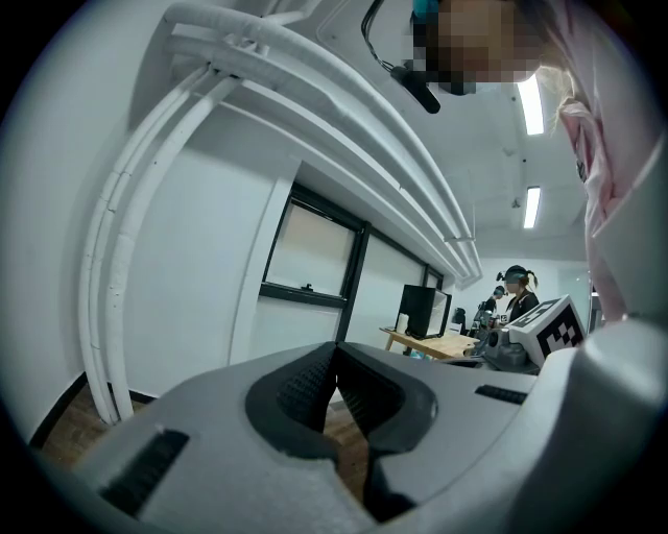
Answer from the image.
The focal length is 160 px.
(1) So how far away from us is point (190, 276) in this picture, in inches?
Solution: 24.6 in
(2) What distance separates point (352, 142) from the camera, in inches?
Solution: 35.2 in
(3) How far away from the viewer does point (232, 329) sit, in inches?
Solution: 29.4 in
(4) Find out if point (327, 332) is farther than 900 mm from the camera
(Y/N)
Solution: Y
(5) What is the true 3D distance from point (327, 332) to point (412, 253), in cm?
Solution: 174.1 cm
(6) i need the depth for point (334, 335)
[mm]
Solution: 1534 mm
